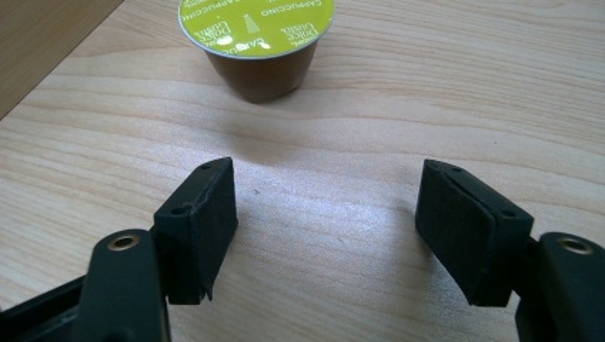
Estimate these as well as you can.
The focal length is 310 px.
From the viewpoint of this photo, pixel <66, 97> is 0.13 m away.
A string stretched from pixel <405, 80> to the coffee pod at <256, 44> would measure 0.07 m.
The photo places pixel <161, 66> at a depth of 0.14 m.
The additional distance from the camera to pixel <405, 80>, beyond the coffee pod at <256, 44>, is 0.04 m.
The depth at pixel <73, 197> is 0.11 m.
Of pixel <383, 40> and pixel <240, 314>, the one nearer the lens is pixel <240, 314>.
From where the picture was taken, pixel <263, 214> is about 0.11 m away.
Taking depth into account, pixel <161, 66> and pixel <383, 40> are 0.11 m apart.
